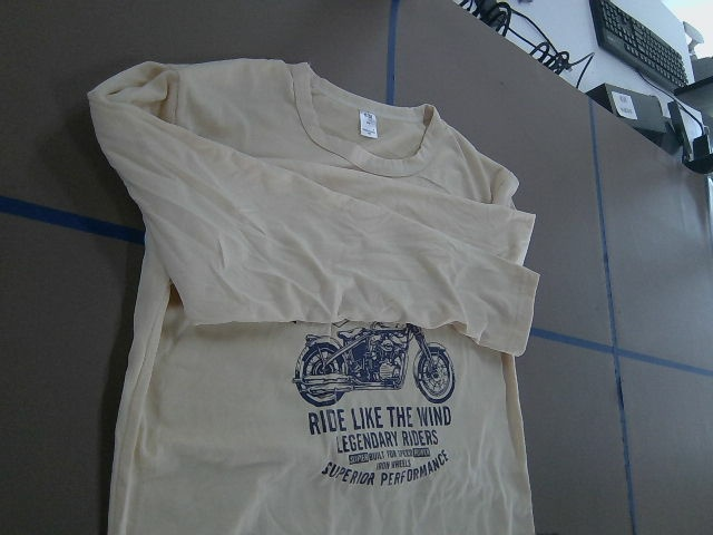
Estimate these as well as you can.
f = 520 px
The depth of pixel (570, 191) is 71.8 cm.
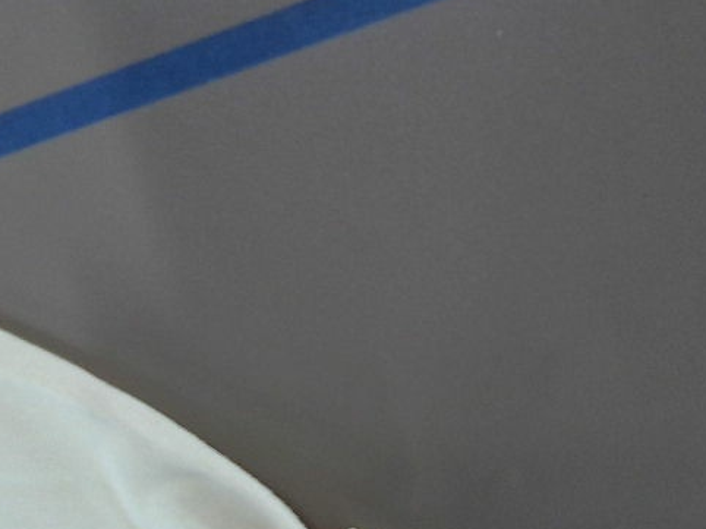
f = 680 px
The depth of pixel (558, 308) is 15.3 cm.
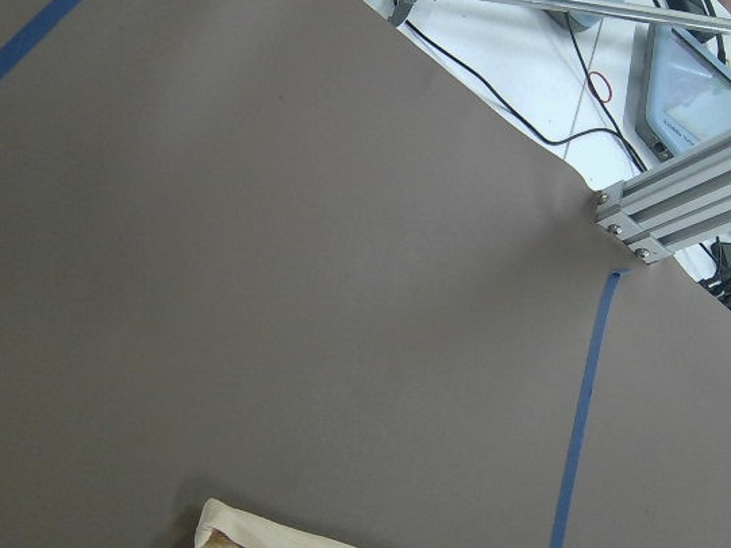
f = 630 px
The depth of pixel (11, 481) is 24.7 cm.
